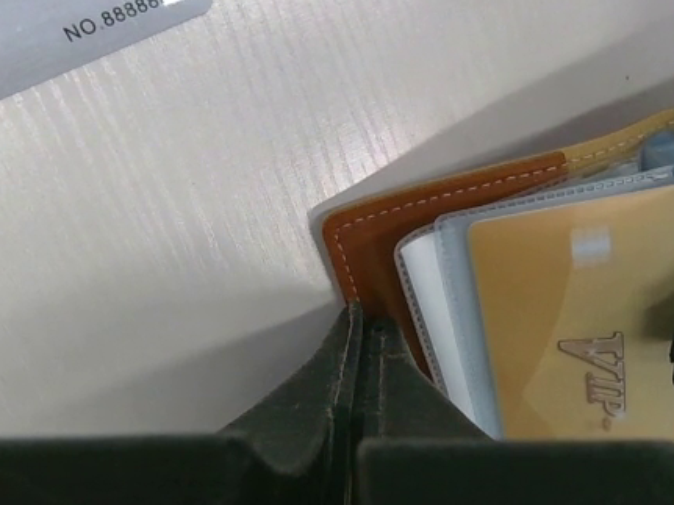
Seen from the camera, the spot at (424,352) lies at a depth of 145 millimetres.
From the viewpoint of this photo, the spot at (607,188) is 124 millimetres away.
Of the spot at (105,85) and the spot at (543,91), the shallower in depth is the spot at (105,85).
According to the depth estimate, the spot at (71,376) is 130 millimetres from the camera.
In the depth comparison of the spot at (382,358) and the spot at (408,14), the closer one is the spot at (382,358).
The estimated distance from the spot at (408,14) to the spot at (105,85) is 68 millimetres.
